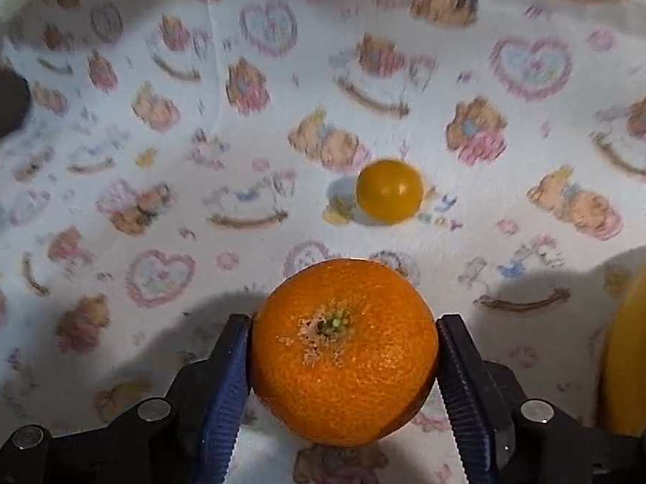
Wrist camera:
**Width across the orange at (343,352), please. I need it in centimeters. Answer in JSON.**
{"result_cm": 4.5}

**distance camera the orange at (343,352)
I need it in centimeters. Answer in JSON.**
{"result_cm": 9.5}

